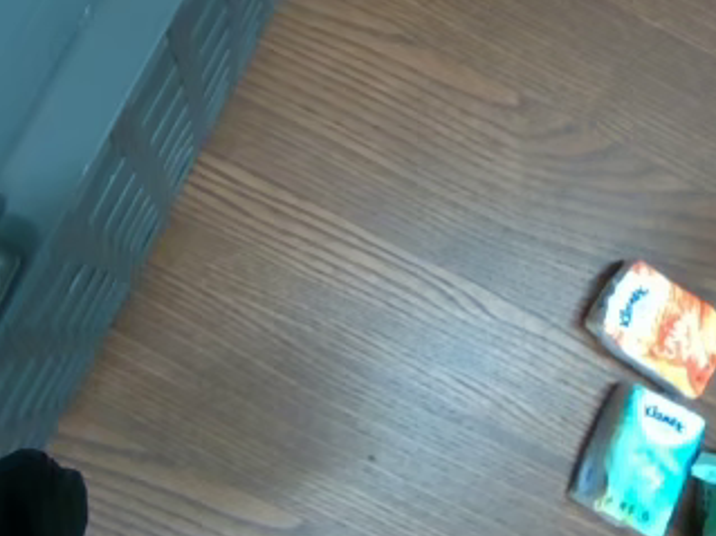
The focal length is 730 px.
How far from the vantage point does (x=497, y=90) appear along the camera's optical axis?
0.450 metres

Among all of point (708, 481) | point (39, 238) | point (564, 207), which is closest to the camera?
point (39, 238)

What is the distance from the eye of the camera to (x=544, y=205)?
0.443 m

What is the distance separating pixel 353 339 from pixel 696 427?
204 millimetres

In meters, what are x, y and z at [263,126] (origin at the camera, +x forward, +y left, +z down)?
(0.436, 0.055, -0.084)

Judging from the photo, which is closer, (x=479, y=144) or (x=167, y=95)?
(x=167, y=95)

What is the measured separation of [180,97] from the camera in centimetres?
29.1

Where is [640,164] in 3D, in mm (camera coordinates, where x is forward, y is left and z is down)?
(451, -181, -66)

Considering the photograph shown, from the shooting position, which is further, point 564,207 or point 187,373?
point 564,207

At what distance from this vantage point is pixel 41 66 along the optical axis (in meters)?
0.406

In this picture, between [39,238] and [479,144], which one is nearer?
[39,238]

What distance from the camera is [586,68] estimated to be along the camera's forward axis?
1.496ft

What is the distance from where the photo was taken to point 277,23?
44.4 cm

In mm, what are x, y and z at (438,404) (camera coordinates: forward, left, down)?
(424, -48, 79)

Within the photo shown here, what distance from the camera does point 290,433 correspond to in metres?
0.417

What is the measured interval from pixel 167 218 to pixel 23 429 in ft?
0.469

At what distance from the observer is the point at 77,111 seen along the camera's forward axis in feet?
0.690

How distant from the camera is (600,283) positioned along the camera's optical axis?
0.440 meters

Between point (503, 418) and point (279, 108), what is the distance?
226 millimetres

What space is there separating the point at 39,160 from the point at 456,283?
27.3 centimetres

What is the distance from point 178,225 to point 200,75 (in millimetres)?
133

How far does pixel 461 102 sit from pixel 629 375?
197mm

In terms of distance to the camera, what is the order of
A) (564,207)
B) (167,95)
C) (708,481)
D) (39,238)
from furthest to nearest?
(564,207) > (708,481) > (167,95) > (39,238)
